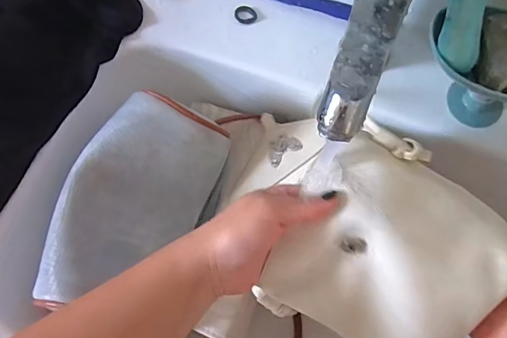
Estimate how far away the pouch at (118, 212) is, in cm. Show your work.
Opposite edges: (156, 92), (49, 307)
Real size ≈ 20.7 cm
Size in pixels = √((156 − 49)² + (307 − 92)²) = 240 px
Focal length ≈ 420 px
Distance = focal length × real size ÷ size in pixels = 420 × 20.7 ÷ 240 = 36.2 cm
